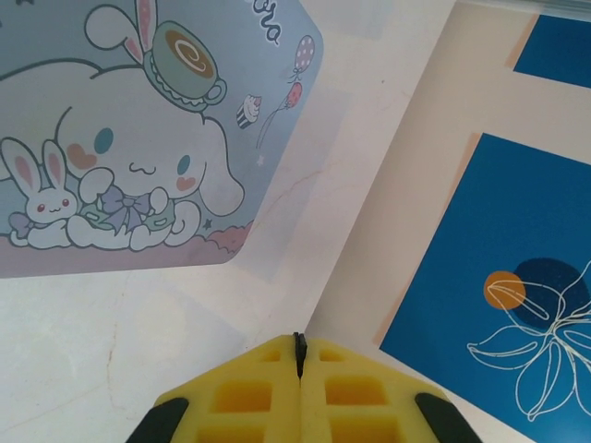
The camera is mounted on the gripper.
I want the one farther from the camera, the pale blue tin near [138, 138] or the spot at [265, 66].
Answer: The spot at [265, 66].
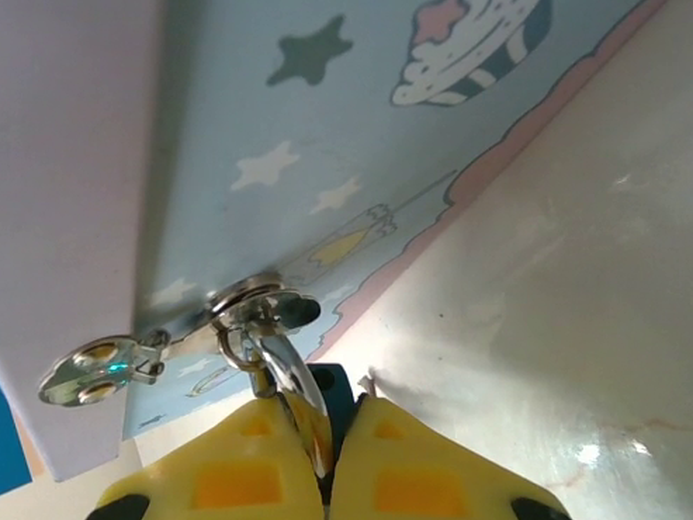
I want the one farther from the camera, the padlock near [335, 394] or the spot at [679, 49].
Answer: The padlock near [335, 394].
